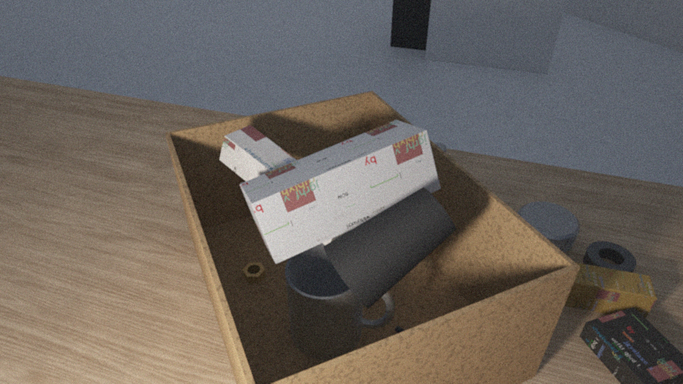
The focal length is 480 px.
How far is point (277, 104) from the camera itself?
278.3 cm

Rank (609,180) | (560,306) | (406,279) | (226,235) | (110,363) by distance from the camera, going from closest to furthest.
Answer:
(560,306), (110,363), (406,279), (226,235), (609,180)

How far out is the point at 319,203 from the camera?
18.93 inches

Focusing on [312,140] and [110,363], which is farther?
[312,140]

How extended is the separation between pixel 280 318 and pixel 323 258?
9.8cm

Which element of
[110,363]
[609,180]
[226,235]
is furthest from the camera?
[609,180]

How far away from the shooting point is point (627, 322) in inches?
21.88

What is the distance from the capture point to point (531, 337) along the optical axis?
0.471m

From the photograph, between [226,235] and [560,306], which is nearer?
[560,306]

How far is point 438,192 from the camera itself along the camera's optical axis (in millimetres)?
611

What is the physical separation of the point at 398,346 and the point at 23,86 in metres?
1.158

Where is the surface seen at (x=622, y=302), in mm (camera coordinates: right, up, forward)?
(338, -133, 583)

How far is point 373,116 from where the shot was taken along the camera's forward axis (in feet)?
2.389

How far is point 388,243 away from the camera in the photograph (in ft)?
1.431

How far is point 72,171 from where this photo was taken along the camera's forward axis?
0.852 metres

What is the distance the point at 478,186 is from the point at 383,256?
16.2 cm

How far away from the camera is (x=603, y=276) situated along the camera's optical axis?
0.593 meters

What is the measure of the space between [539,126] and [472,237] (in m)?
2.235

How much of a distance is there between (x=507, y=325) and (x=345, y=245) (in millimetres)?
161

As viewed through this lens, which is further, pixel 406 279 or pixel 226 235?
pixel 226 235

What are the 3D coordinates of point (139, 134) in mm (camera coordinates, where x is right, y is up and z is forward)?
(-400, 114, 957)

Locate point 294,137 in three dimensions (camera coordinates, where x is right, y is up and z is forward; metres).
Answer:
(-0.068, 0.079, 0.704)

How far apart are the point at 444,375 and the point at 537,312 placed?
10.4 centimetres
